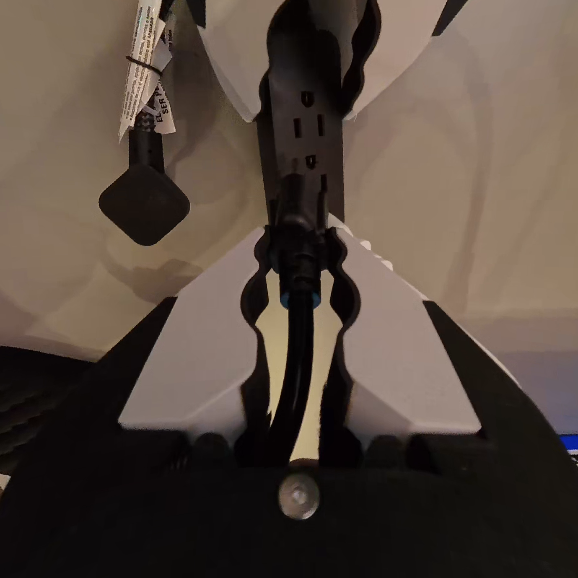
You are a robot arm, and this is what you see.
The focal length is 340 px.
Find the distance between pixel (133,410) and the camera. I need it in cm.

It's roughly 7 cm from the lens.

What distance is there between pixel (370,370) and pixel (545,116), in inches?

Close to 8 in.

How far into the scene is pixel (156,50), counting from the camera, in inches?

Around 6 in.

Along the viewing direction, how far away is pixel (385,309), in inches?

The depth is 4 in.

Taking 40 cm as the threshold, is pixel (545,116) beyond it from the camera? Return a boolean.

false

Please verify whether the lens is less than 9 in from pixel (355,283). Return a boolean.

true

